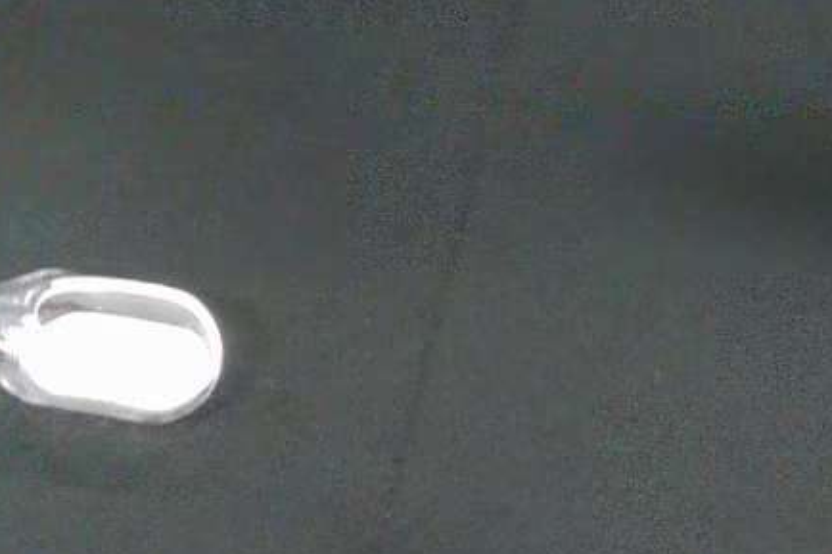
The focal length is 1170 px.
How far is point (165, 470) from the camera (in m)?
0.31
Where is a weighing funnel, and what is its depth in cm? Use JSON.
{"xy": [96, 346], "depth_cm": 31.5}
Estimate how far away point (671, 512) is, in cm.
31.3
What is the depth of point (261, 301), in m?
0.33
